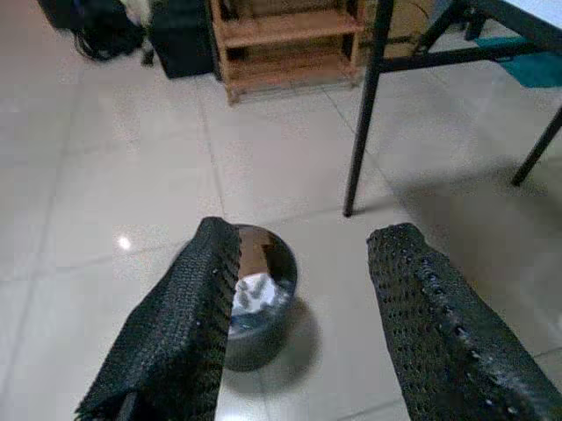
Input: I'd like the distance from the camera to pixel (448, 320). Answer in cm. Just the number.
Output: 6.3
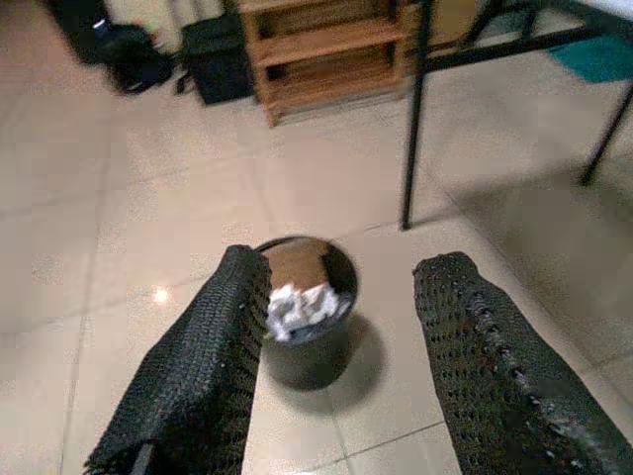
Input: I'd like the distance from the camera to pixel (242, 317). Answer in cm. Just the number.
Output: 7.4
